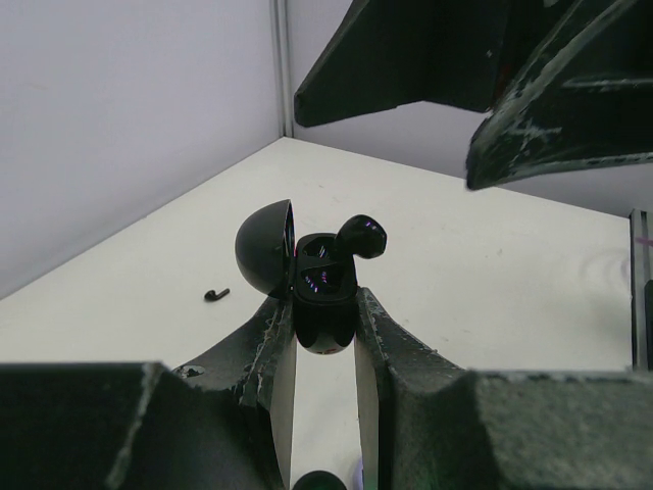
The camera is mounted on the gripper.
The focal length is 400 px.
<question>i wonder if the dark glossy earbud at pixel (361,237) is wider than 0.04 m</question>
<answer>no</answer>
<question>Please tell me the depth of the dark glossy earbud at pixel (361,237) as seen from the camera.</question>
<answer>Close to 0.129 m.</answer>
